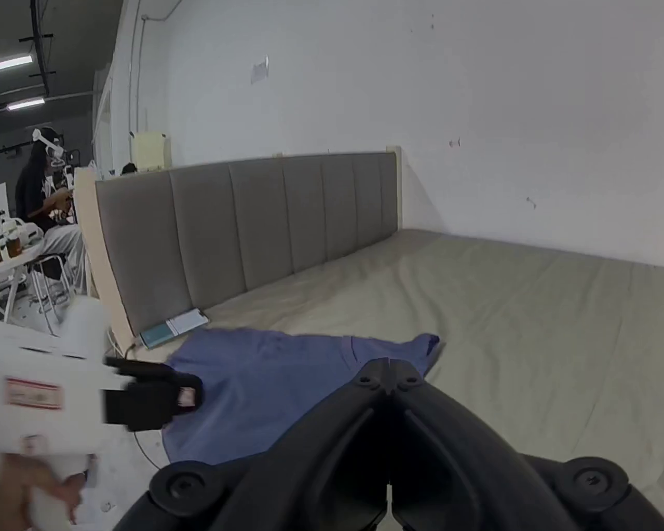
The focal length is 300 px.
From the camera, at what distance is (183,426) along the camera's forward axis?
1.198ft

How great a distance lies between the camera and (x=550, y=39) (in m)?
0.639

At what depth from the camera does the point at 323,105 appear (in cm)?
146.3

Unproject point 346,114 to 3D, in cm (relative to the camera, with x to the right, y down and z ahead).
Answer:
(5.4, -76.4, 137.9)

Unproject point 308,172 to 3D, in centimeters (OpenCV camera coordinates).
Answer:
(-7.6, -28.0, 86.6)

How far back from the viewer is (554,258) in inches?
31.49

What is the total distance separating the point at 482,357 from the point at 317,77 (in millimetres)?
1591

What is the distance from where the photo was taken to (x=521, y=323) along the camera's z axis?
1.683ft

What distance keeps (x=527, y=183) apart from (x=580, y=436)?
951 millimetres

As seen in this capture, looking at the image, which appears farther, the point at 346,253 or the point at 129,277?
the point at 346,253

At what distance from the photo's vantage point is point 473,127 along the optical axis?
98.3 cm

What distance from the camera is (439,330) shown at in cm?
54.5

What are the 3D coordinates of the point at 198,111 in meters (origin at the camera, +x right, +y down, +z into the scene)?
(-1.382, -1.456, 2.507)

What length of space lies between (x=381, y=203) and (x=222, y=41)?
2.186 metres

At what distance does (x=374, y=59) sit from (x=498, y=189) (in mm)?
852

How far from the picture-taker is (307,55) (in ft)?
4.681

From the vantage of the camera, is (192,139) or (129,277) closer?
(129,277)

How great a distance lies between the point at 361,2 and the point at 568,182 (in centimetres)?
131.8

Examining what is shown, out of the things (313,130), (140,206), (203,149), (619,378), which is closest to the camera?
(619,378)

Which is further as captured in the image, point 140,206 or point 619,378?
point 140,206

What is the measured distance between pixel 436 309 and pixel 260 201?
522 millimetres

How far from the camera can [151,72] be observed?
11.060ft

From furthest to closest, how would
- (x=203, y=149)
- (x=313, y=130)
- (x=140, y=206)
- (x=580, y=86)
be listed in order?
(x=203, y=149) > (x=313, y=130) > (x=580, y=86) > (x=140, y=206)
